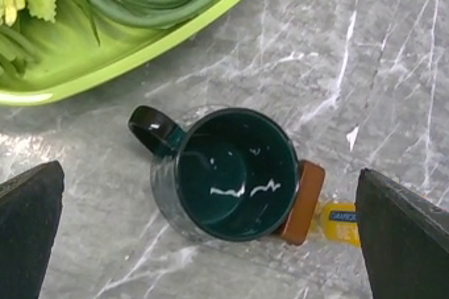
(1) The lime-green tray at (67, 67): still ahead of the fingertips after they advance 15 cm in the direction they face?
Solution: yes
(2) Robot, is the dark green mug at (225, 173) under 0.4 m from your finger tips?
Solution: yes
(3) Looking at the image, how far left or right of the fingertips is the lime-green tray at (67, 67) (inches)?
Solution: That's 4.7 in to the left.
